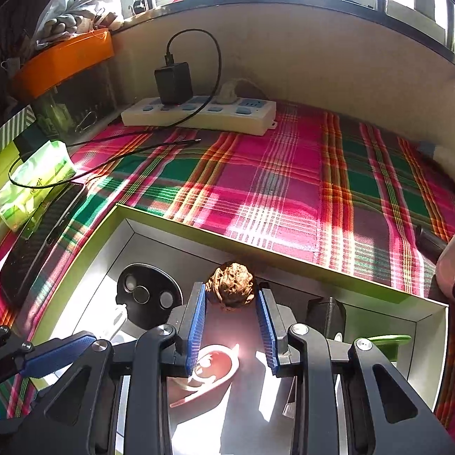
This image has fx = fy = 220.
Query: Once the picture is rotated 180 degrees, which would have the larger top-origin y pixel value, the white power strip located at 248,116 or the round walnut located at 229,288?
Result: the white power strip
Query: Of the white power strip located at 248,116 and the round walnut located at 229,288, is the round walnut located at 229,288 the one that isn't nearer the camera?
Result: no
